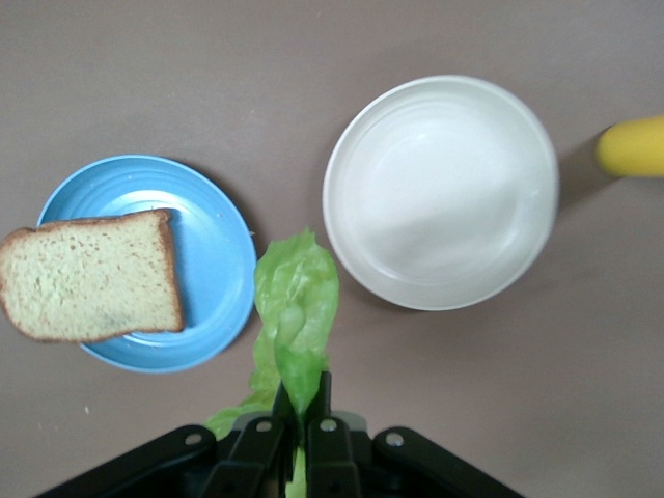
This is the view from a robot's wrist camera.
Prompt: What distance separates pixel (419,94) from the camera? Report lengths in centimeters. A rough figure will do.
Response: 34cm

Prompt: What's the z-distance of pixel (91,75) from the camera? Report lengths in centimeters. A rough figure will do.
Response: 35cm

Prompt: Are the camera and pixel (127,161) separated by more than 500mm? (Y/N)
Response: N

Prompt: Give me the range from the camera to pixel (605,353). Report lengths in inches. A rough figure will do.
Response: 16in

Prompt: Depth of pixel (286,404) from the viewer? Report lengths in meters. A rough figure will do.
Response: 0.13m

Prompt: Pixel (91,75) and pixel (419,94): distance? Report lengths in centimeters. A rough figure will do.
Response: 29cm

